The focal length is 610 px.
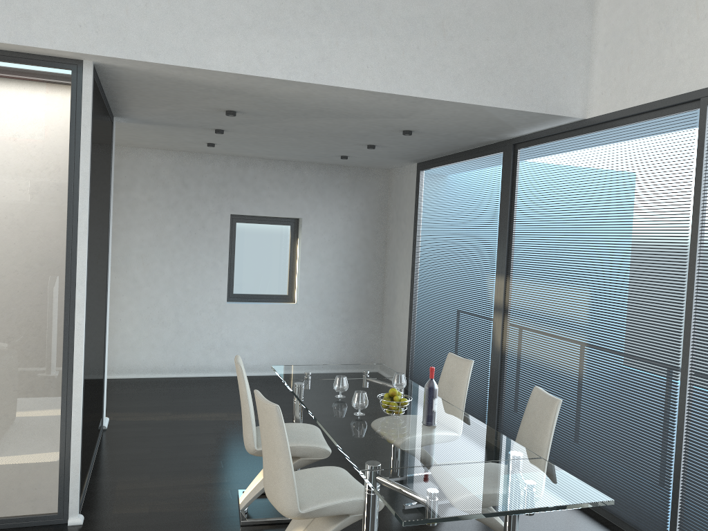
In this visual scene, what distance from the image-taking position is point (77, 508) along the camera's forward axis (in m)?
3.62

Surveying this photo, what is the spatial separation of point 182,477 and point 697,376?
340cm

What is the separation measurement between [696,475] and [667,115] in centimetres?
210

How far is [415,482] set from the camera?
2.60 m

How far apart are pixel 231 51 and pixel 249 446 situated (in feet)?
7.76

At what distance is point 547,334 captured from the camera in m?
4.77

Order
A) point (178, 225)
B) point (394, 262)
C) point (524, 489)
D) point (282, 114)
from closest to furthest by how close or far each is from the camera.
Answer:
point (524, 489) → point (282, 114) → point (178, 225) → point (394, 262)

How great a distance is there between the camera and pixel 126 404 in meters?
6.14

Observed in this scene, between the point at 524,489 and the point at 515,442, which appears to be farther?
the point at 515,442

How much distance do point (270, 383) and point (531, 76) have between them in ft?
15.3

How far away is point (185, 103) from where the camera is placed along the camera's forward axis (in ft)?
14.9

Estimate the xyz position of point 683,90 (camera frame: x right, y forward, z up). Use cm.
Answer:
(192, 357, 102)

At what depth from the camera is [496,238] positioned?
5.50 meters

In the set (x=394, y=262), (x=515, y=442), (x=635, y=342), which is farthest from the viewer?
(x=394, y=262)

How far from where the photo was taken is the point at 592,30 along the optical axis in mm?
4349

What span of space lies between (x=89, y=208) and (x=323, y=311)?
4.54m

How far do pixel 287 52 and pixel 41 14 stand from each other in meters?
1.34

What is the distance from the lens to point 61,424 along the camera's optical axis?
3574 millimetres

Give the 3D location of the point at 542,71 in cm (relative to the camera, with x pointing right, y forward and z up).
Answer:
(131, 425, 135)

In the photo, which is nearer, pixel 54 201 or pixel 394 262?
pixel 54 201

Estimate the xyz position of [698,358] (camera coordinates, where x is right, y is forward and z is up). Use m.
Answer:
(1.92, 3.41, -0.52)

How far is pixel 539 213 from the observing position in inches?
192

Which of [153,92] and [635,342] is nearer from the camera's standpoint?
[635,342]
